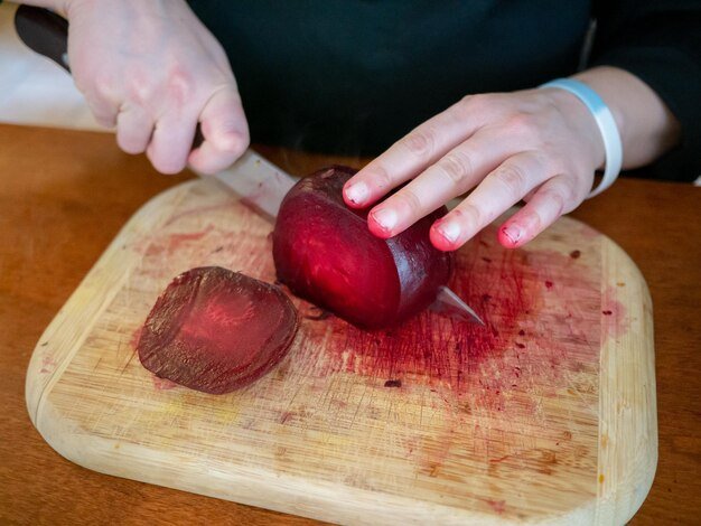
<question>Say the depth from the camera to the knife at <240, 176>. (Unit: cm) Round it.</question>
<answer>57</answer>
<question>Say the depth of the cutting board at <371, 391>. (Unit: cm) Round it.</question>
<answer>48</answer>
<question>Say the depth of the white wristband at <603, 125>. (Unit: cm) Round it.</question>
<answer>56</answer>
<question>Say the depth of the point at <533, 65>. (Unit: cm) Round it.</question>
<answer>64</answer>
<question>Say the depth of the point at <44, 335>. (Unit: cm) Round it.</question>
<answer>51</answer>
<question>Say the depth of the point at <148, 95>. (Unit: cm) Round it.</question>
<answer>55</answer>
